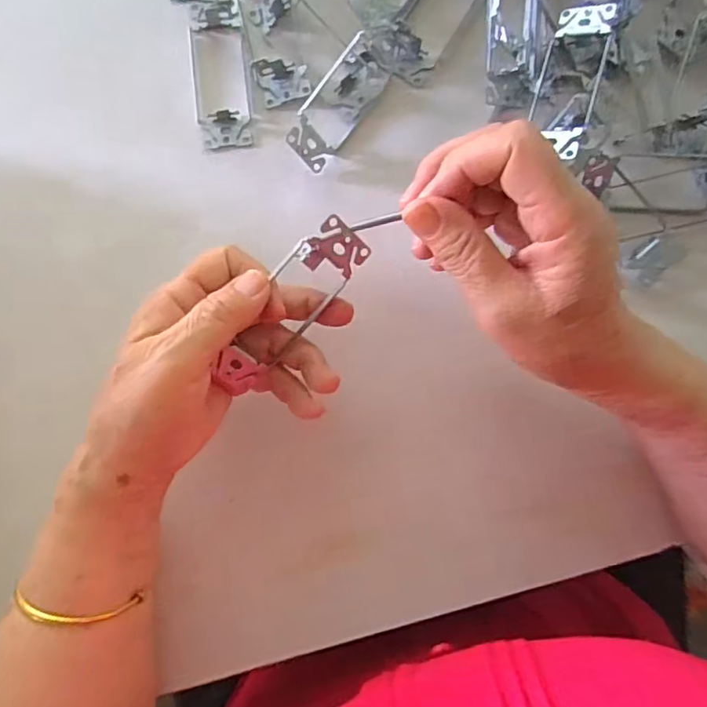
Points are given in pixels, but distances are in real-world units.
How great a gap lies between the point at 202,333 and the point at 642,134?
1.076 ft

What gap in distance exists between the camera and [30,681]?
276 millimetres

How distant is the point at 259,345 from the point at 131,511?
0.367 feet

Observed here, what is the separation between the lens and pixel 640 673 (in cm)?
25.4

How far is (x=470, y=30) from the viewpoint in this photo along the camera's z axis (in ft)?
1.26

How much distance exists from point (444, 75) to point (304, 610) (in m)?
0.37

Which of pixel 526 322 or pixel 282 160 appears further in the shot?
pixel 282 160

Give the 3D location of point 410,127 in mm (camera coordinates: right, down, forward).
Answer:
(38, -152, 376)

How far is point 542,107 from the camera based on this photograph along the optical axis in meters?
0.39

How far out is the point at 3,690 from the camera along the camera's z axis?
27.5cm

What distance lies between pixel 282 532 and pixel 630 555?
0.728 ft

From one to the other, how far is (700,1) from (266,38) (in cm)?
29.0

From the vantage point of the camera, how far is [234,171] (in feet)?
1.23

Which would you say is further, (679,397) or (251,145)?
(251,145)

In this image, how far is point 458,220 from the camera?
0.25m

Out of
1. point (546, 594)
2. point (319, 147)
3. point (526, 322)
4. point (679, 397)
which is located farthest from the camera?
point (546, 594)

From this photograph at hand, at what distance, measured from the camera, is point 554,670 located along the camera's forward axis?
10.17 inches

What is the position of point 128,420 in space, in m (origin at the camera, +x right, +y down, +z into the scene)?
(-0.106, 0.032, 0.261)

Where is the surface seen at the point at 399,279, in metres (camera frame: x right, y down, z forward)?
(0.027, -0.044, 0.333)

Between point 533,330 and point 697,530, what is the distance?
0.18m

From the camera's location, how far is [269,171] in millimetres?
375

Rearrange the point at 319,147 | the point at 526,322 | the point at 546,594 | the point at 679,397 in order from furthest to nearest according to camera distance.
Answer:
the point at 546,594, the point at 319,147, the point at 679,397, the point at 526,322
